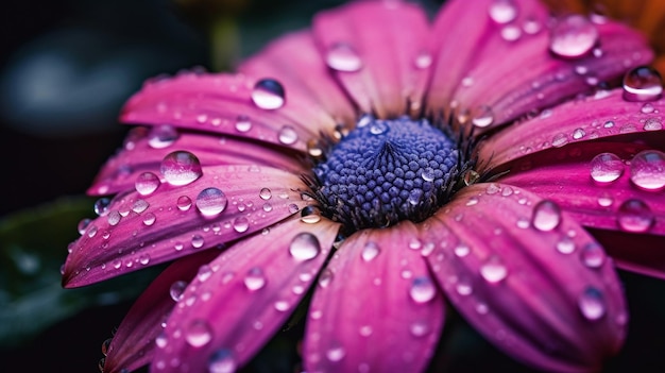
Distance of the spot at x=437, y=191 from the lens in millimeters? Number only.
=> 107
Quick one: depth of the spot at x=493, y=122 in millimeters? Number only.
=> 114
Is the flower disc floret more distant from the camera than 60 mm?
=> Yep
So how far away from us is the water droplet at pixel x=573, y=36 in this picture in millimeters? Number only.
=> 113
